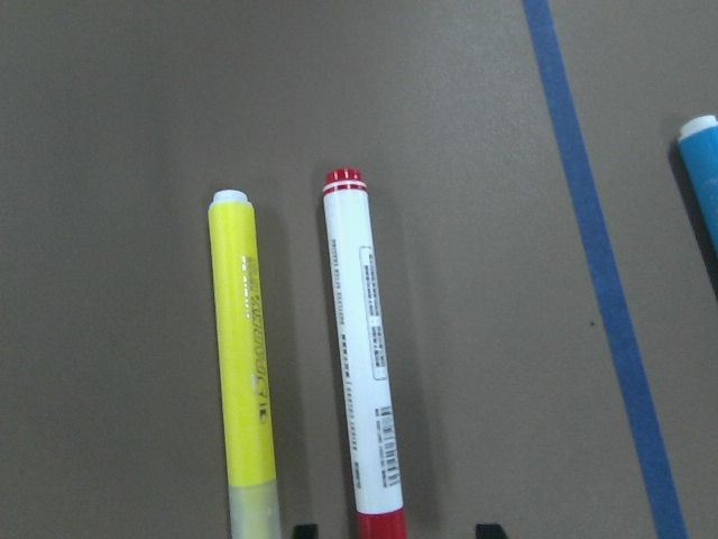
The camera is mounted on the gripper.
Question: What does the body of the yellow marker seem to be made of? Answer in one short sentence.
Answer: It seems to be made of plastic.

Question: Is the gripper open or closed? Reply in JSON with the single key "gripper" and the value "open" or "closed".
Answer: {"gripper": "open"}

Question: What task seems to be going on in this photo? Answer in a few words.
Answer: Picking up a marker

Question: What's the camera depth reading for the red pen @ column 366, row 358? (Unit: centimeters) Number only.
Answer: 16.2

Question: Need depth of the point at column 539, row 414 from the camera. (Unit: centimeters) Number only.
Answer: 17.3

